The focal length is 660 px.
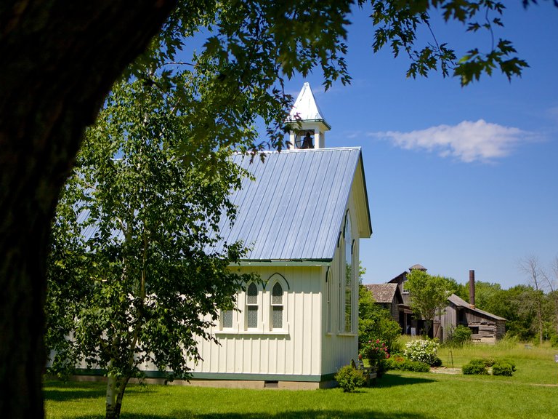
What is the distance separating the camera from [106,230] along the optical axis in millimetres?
9916

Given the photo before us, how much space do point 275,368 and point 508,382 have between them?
9.78 meters

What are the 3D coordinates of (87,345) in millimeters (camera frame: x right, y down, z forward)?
(-2833, 2006, 9790)

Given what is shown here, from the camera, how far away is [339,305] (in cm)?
2100

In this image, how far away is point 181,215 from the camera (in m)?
9.93

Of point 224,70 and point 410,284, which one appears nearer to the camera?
point 224,70

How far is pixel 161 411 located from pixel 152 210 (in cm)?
595

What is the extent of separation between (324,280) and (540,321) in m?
48.1

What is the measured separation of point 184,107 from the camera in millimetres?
8841

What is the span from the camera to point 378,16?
346 inches

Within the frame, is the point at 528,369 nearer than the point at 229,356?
No

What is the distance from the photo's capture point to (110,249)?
986 centimetres

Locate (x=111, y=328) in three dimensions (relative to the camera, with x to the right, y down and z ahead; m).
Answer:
(-2.49, 1.77, 9.84)

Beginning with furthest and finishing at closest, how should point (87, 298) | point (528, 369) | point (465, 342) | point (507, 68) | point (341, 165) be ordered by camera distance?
point (465, 342) → point (528, 369) → point (341, 165) → point (87, 298) → point (507, 68)

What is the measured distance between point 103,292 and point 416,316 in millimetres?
48297

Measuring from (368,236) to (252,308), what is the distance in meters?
8.28

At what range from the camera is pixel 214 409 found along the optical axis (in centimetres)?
1437

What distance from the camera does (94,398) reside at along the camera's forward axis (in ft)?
52.8

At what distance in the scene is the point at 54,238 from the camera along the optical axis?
987cm

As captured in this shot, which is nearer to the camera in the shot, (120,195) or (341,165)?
(120,195)

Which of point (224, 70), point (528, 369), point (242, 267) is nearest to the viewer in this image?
point (224, 70)

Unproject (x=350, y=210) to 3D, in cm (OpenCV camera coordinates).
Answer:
(247, 4, 2258)

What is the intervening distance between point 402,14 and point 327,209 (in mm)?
11623
